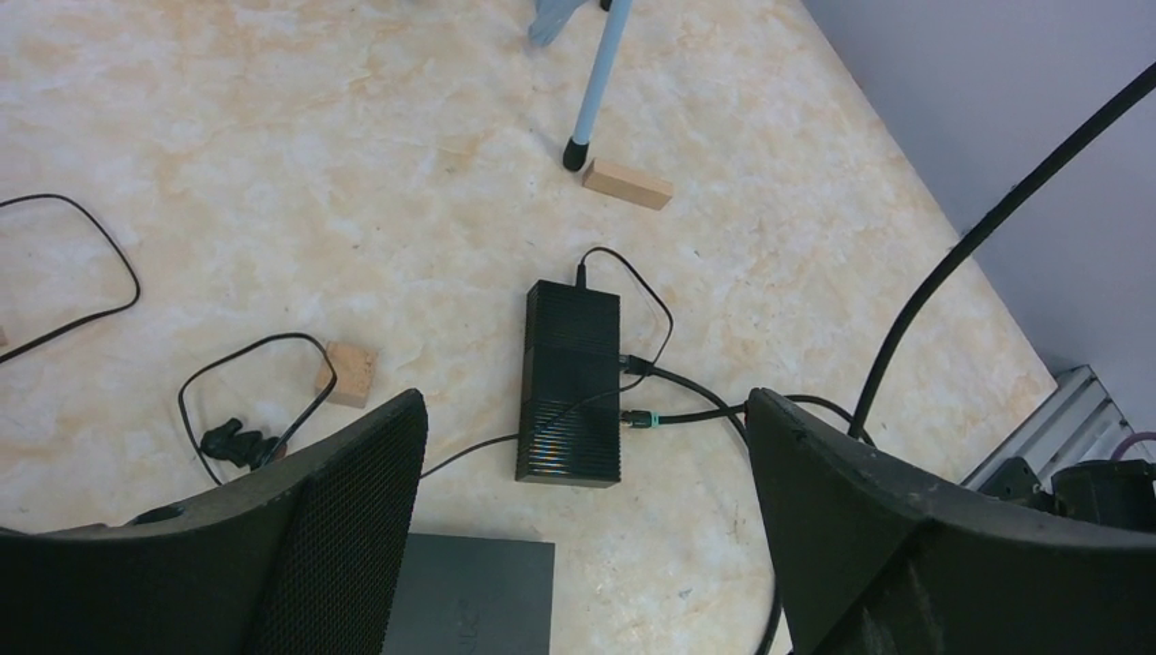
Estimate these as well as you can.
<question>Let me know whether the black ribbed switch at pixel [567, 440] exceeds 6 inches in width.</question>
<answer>no</answer>
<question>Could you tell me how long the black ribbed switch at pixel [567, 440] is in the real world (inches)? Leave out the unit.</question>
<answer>5.5</answer>
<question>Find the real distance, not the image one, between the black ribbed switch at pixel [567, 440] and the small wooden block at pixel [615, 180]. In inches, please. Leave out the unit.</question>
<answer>8.9</answer>
